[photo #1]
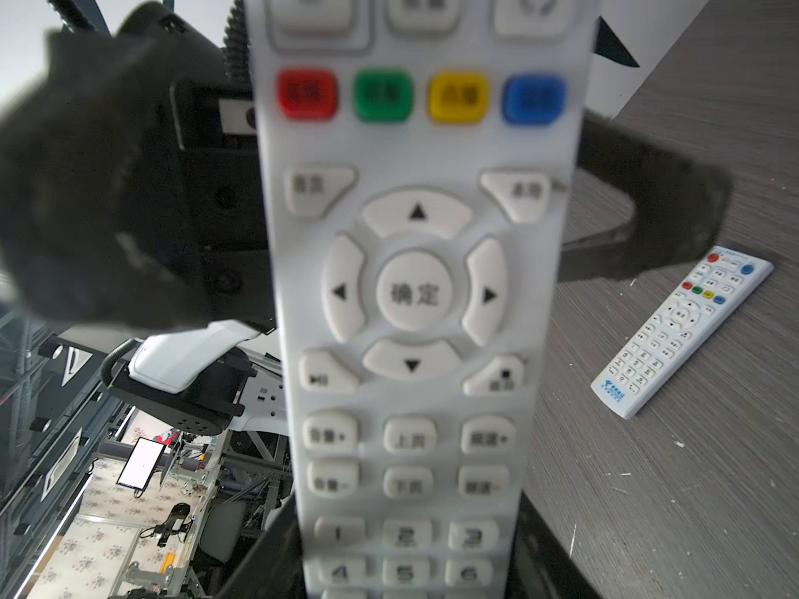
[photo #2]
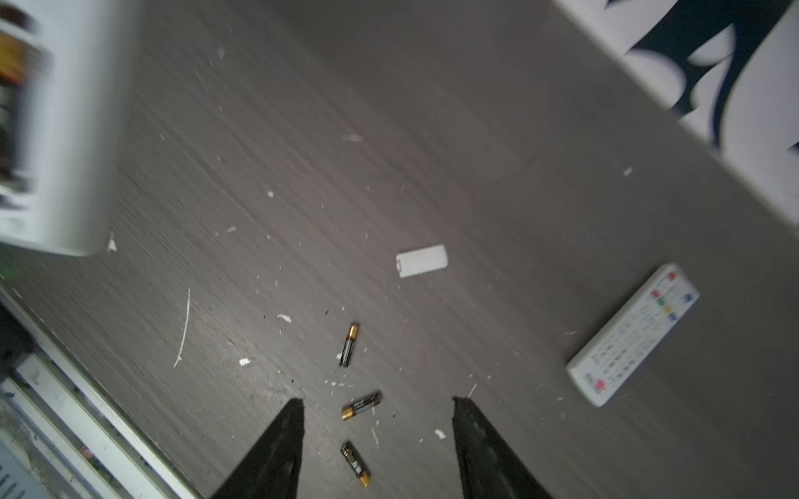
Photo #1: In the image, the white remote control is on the right.
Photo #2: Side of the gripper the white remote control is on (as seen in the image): right
